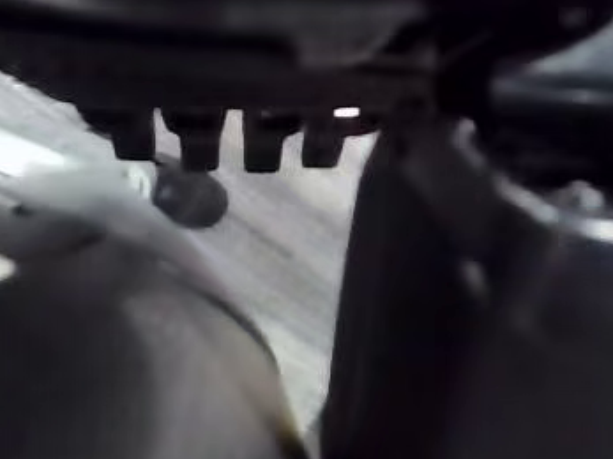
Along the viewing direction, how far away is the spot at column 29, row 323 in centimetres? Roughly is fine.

6 centimeters

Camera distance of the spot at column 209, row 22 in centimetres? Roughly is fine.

5 centimeters

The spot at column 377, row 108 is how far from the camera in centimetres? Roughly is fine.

7 centimeters

